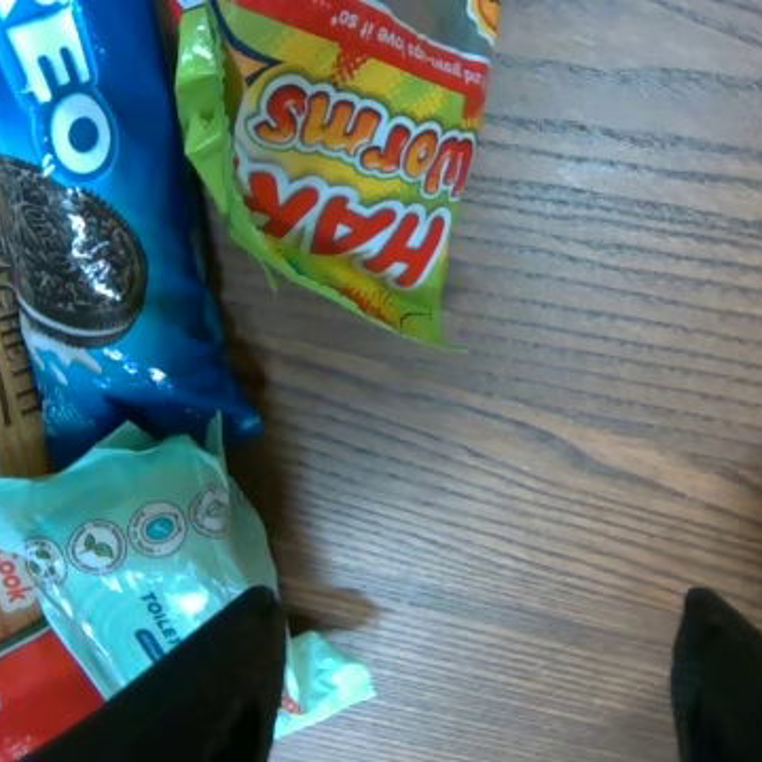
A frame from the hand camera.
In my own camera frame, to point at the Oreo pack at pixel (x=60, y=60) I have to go up.
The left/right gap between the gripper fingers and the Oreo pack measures 9 centimeters left.
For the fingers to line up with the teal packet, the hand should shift 8 centimeters left.
